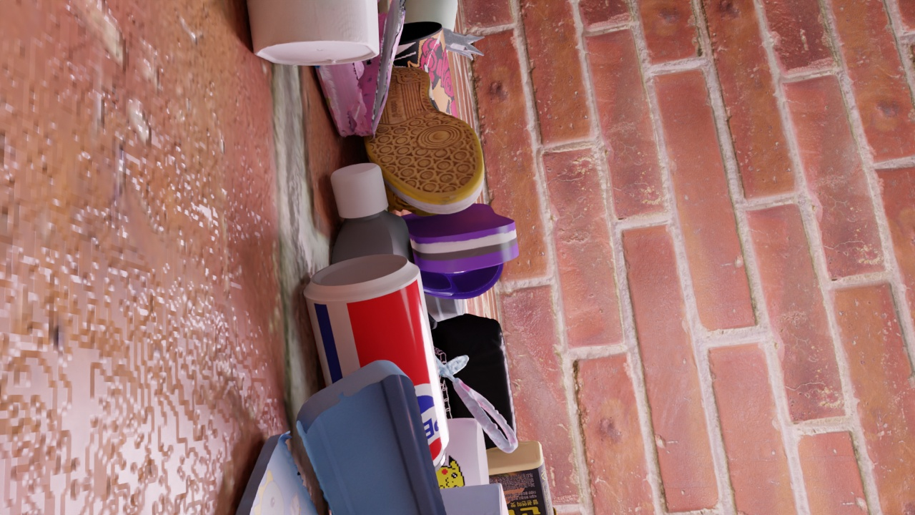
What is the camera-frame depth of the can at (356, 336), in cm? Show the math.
Edge pixels: (394, 254), (435, 467)
Actual size across the view ≈ 13.5 cm
Size in pixels = √((435 - 394)² + (467 - 254)²) = 217 px
Focal length ≈ 660 px
Depth = focal length × actual size / size in pixels = 660 × 13.5 / 217 = 41.1 cm
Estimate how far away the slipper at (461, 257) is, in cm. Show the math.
Edge pixels: (412, 251), (518, 251)
Actual size across the view ≈ 10.1 cm
Size in pixels = 518 - 412 = 106 px
Depth = focal length × actual size / size in pixels = 660 × 10.1 / 106 = 62.9 cm
